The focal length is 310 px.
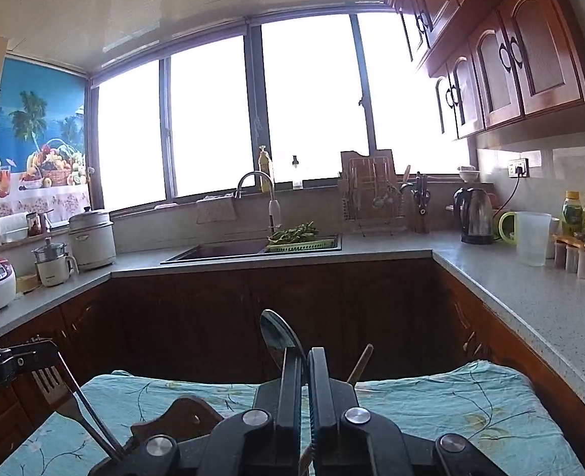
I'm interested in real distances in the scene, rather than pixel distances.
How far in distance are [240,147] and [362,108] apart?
2.440 feet

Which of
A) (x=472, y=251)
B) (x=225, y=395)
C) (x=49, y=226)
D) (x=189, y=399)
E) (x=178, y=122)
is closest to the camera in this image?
(x=189, y=399)

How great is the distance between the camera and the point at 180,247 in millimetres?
1667

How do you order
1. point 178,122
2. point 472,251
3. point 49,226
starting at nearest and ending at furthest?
point 472,251, point 49,226, point 178,122

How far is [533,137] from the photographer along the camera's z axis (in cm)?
94.4

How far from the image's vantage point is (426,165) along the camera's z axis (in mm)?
1631

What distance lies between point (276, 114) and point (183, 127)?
0.601 metres

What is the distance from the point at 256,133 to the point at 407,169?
0.861 meters

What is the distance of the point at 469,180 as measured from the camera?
147.9 cm

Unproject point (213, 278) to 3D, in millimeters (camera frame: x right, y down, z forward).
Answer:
(-299, 150, 1145)

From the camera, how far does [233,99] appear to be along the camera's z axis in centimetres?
174.5

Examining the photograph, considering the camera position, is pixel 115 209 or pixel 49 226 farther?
pixel 115 209

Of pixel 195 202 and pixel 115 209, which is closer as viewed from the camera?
pixel 195 202

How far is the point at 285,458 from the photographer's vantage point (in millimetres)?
63

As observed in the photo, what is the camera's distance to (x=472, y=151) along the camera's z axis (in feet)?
5.136

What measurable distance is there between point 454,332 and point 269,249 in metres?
0.761

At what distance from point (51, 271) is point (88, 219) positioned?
338mm

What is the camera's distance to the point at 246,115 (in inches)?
68.80

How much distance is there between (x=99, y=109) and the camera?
6.099 ft

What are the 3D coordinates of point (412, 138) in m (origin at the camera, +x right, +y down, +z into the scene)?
(0.673, -0.581, 1.622)

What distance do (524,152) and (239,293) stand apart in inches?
53.53

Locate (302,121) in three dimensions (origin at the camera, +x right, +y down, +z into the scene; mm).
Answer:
(55, -672, 1700)
